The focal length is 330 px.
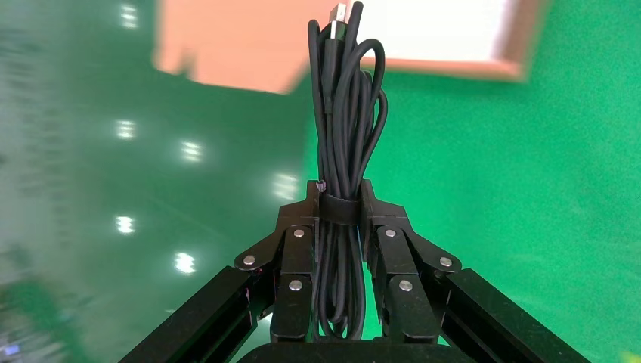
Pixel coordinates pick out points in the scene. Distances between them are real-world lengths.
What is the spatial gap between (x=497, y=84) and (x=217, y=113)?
34.6cm

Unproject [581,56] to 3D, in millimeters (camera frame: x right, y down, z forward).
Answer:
(197, -98, 246)

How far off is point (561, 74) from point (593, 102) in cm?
3.1

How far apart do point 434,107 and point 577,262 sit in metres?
0.18

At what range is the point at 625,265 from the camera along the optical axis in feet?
0.83

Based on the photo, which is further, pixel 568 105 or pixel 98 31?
pixel 98 31

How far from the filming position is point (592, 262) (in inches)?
10.40

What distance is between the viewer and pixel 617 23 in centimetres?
23.4

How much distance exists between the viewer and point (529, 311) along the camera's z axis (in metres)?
0.29

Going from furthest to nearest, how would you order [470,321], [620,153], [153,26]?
[153,26] → [620,153] → [470,321]

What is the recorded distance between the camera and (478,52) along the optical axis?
280 mm

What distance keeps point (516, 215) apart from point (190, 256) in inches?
18.91

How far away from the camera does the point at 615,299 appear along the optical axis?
10.27 inches

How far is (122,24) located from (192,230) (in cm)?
36.0

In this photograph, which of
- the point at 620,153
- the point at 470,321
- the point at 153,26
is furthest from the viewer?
the point at 153,26

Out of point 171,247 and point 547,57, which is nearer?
point 547,57

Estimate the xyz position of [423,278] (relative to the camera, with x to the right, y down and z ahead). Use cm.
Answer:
(3.5, 3.1, 11.1)

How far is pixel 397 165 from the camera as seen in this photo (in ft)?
1.10

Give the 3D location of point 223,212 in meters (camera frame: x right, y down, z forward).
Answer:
(-0.145, 0.041, 0.487)

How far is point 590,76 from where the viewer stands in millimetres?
245

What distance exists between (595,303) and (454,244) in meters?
0.12

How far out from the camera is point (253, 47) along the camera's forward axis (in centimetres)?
39.8
